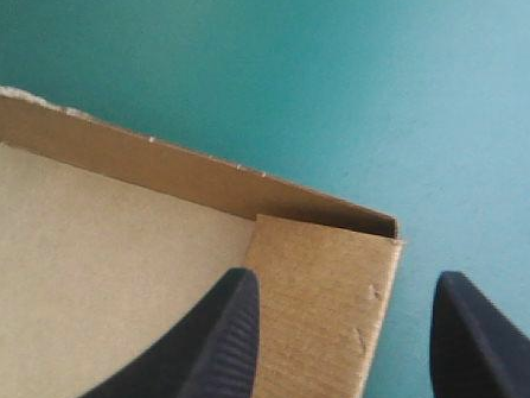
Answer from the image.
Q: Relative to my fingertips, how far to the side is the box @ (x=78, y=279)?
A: Left 16 centimeters
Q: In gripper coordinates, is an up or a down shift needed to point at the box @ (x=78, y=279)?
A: Down
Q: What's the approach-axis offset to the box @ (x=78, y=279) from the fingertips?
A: 21 centimeters
